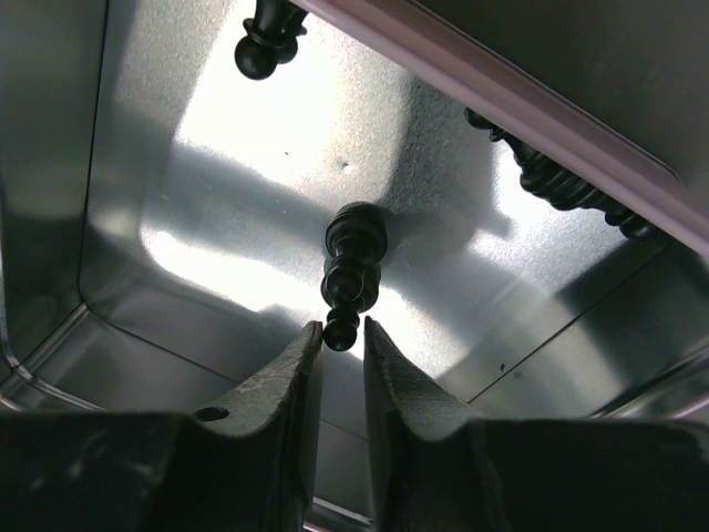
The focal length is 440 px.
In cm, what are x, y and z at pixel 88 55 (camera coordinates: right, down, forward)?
(-7.7, -6.2, 12.5)

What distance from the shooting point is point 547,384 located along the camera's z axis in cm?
16.6

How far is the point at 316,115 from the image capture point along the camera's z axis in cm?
13.0

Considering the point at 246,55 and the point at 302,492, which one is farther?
the point at 246,55

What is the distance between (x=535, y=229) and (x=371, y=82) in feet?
0.228

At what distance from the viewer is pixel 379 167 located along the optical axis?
0.137 m

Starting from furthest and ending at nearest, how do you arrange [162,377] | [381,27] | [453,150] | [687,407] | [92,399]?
[162,377]
[92,399]
[453,150]
[687,407]
[381,27]

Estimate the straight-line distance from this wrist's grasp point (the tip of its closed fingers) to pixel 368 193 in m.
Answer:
0.046

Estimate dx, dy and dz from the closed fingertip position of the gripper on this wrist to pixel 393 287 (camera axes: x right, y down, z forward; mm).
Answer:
(19, -13, 16)

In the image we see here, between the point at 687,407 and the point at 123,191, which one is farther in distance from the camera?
the point at 123,191

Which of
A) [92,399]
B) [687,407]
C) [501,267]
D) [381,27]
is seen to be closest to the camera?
[381,27]

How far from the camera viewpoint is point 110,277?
0.618 ft

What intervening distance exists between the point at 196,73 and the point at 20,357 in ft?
0.424

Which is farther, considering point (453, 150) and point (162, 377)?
point (162, 377)

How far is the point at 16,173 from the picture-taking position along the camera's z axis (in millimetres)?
117

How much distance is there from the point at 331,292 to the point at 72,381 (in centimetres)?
13.0

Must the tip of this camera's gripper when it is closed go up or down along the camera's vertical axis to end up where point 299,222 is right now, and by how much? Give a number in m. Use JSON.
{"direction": "up", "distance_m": 0.037}

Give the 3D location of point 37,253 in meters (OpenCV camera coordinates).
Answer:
(-0.110, -0.006, 0.149)

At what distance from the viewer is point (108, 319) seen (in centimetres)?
20.5

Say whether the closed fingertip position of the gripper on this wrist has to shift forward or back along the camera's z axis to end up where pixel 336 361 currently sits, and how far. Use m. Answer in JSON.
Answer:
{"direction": "forward", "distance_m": 0.048}

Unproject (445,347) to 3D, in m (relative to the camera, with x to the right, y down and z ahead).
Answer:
(0.038, 0.032, 0.179)

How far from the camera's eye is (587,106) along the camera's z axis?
4.70 inches

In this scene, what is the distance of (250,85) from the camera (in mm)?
128

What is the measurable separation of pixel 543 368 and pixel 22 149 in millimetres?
186

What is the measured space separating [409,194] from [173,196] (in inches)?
3.35

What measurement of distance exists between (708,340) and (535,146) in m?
0.079

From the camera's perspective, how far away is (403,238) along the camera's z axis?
0.152m
